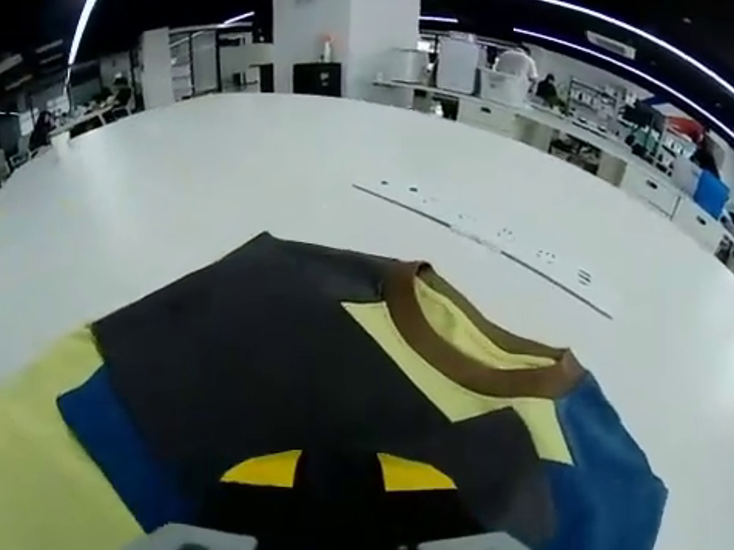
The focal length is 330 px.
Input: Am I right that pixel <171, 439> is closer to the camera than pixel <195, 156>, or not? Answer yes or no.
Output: Yes
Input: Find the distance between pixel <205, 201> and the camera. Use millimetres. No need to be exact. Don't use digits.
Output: Three hundred nine millimetres
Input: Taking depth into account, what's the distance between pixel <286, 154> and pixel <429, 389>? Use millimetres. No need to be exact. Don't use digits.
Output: Three hundred ninety-seven millimetres
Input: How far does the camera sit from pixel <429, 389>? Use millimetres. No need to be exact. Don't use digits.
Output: One hundred fifty millimetres
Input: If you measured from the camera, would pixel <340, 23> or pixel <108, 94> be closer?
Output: Pixel <340, 23>
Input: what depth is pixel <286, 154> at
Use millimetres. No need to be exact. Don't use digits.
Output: Four hundred thirty-nine millimetres
